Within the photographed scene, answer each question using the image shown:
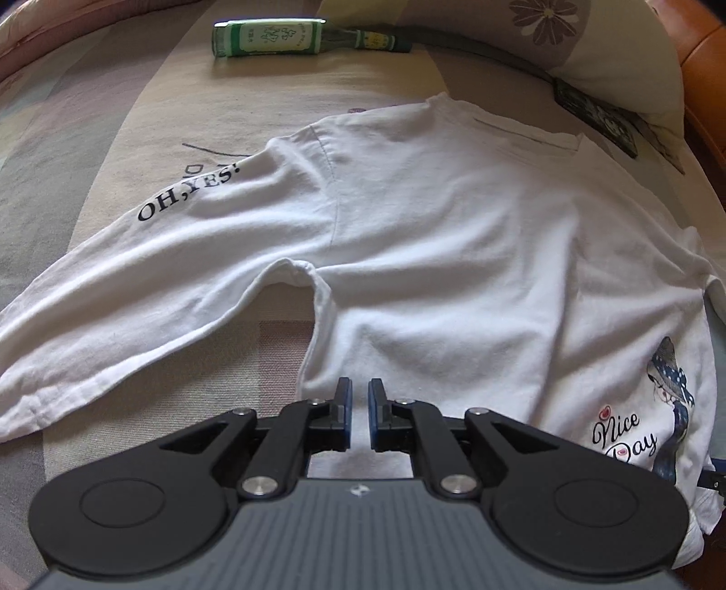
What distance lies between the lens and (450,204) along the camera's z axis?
24.4 centimetres

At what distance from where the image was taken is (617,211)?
0.909 ft

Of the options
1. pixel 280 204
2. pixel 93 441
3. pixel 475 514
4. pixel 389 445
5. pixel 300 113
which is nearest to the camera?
pixel 475 514

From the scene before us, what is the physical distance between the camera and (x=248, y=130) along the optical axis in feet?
0.827

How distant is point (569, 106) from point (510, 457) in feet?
1.598

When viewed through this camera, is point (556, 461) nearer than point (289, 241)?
Yes

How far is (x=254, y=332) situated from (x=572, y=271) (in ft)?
0.797

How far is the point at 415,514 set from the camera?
2.05 inches

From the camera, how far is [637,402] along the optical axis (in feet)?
0.671

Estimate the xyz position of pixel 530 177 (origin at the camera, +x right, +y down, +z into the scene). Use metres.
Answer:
(0.159, -0.119, 0.269)

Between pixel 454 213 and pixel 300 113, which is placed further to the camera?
pixel 300 113

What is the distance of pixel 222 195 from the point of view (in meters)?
0.221

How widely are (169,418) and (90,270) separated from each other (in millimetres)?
127

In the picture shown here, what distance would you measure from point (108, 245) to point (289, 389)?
173 millimetres

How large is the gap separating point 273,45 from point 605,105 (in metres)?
0.511

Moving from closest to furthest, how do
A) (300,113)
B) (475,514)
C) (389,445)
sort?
(475,514) < (389,445) < (300,113)

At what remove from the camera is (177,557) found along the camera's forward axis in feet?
0.127

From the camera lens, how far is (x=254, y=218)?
0.217 metres

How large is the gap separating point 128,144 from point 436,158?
0.928 feet

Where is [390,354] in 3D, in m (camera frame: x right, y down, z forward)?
(0.018, 0.029, 0.197)

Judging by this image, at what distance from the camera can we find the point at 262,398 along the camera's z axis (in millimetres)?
180

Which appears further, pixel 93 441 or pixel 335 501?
pixel 93 441

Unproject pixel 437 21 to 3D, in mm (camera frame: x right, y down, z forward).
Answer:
(99, -362, 308)
